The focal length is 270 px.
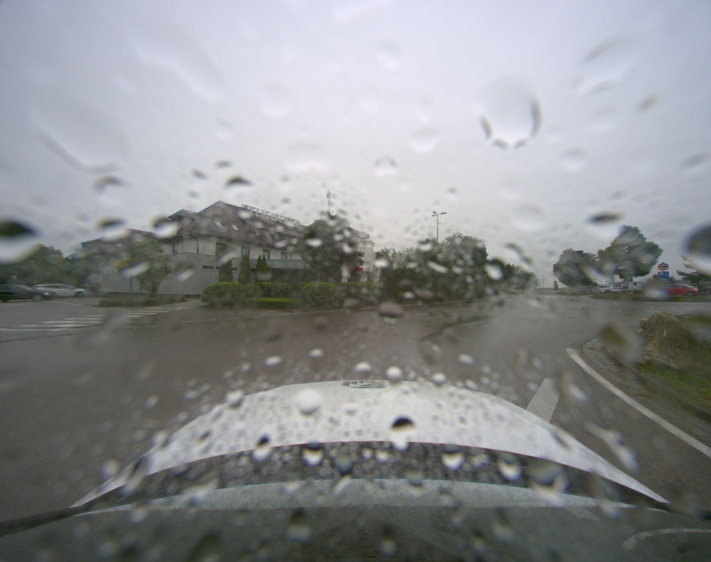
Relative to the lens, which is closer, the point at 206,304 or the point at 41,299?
the point at 206,304

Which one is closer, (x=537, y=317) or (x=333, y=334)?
(x=333, y=334)

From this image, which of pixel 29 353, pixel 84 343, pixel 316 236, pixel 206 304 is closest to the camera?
pixel 29 353

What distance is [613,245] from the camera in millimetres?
24963

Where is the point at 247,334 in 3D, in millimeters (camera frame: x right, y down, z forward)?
(-3223, 1546, 7563)

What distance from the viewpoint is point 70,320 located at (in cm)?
1069

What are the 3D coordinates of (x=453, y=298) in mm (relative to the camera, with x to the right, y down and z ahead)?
(8992, 1793, 25671)

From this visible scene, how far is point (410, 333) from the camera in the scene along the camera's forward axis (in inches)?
298

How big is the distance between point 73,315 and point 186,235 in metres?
18.8

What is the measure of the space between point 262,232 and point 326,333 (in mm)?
31494

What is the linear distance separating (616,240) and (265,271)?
33.1 metres

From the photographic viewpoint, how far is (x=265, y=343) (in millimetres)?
6316

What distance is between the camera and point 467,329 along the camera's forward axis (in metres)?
8.21

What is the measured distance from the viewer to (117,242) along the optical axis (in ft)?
158

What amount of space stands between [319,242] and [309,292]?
667 centimetres

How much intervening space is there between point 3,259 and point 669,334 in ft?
415

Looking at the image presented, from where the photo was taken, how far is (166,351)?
5.73m

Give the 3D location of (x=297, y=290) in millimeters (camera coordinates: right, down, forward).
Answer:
(-4319, 745, 18306)

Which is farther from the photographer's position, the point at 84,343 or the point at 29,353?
the point at 84,343

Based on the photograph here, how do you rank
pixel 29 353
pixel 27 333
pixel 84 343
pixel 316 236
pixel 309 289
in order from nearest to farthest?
pixel 29 353 < pixel 84 343 < pixel 27 333 < pixel 309 289 < pixel 316 236

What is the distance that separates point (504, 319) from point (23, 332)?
15910mm

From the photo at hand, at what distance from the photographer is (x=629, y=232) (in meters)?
23.7

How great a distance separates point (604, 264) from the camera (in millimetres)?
24615
